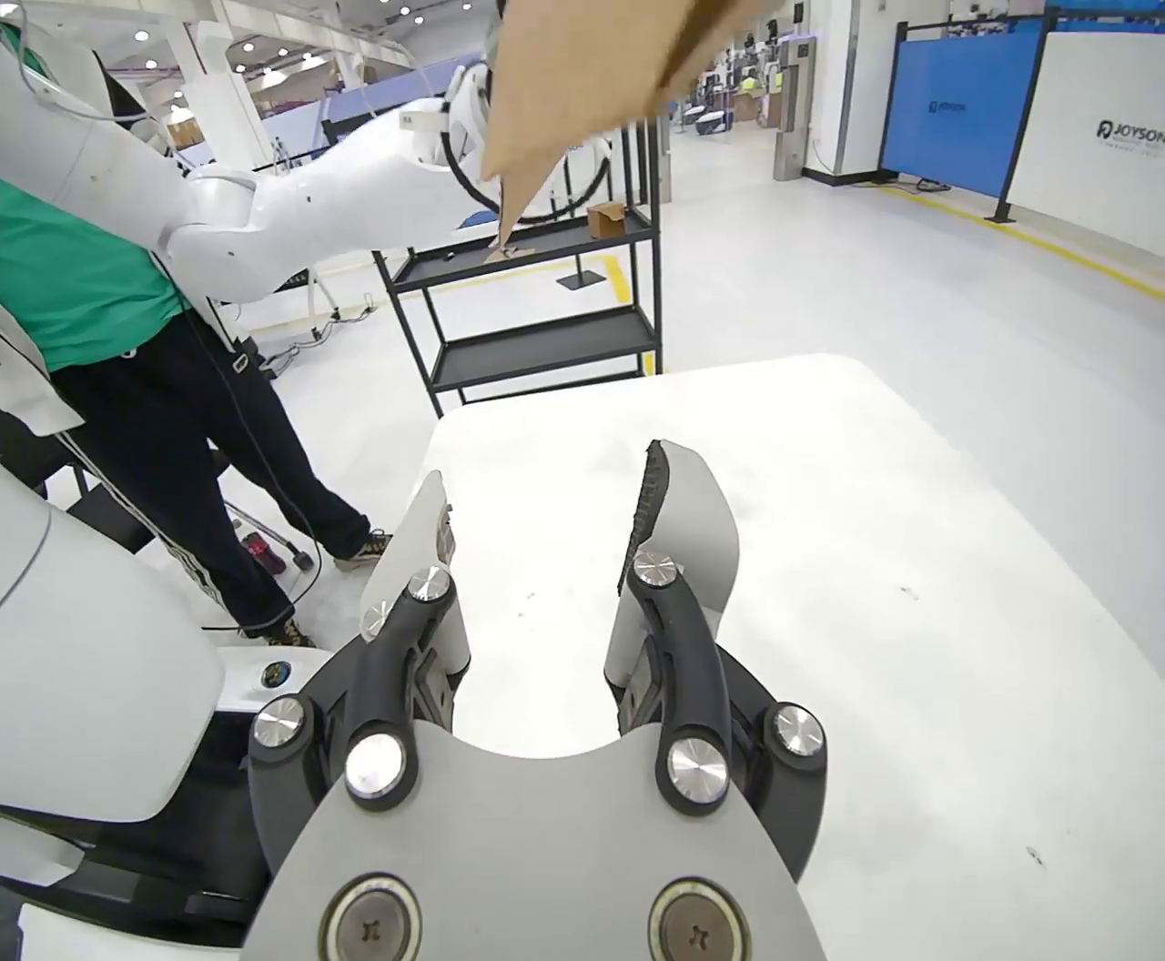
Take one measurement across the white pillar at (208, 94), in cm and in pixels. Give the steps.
True size ≈ 54.0 cm
Edge pixels: (186, 102), (243, 82)
Size in the image = √((243 − 186)² + (102 − 82)²) = 60 px
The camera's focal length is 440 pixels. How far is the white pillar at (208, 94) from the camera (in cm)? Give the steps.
Distance = focal length × true size ÷ size in the image = 440 × 54.0 ÷ 60 = 396.0 cm
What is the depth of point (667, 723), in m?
0.063
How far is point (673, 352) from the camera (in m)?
2.025
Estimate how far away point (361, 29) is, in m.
4.236
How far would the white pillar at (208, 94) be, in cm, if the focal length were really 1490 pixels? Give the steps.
Distance = focal length × true size ÷ size in the image = 1490 × 54.0 ÷ 60 = 1341.0 cm
